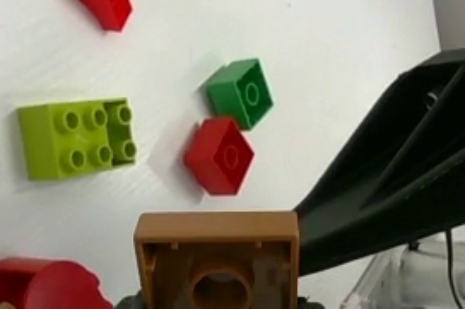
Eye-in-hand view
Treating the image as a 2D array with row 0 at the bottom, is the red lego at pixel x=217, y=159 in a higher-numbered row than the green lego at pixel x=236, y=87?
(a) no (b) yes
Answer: a
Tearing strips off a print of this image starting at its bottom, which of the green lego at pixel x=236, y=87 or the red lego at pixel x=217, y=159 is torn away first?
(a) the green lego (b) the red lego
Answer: b
